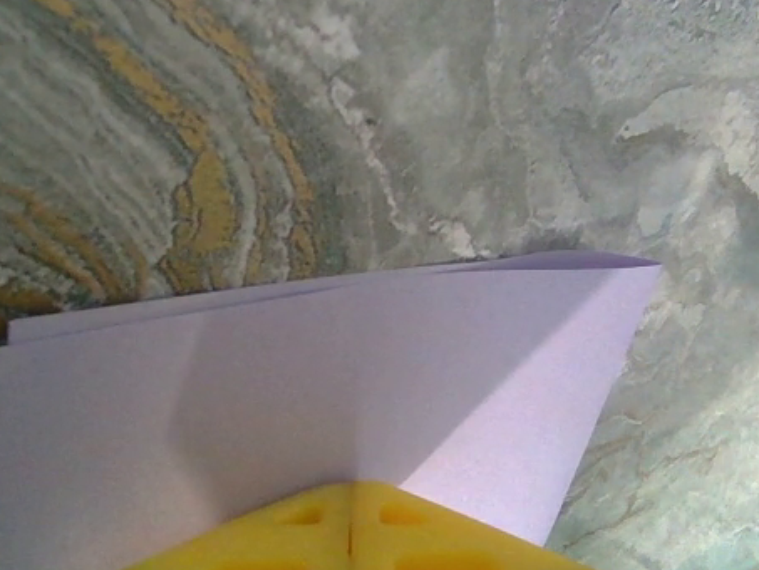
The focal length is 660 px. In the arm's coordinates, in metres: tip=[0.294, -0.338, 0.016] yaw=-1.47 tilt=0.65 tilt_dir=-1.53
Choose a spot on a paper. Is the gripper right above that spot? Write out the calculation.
Paper: pixel (292, 388)
Spot straight below the gripper: (340, 514)
Offset right in the picture ≈ -0.008 m
Offset up in the picture ≈ 0.026 m
Picture right, in the arm's axes = (cos(yaw), sin(yaw)) = (cos(-1.47), sin(-1.47)) = (0.101, -0.995)
Picture up, in the arm's axes = (-sin(yaw), cos(yaw)) = (0.995, 0.101)
Move = offset right × picture right + offset up × picture up = -0.008 × (0.101, -0.995) + 0.026 × (0.995, 0.101) = (0.025, 0.011) m
New position = tip + move = (0.294, -0.338) + (0.025, 0.011) = (0.319, -0.327) m
Length of the move = √(0.025² + 0.011²) = 0.027 m
Lined up (within 0.02 m)? 0.027 ≥ 0.02, so no
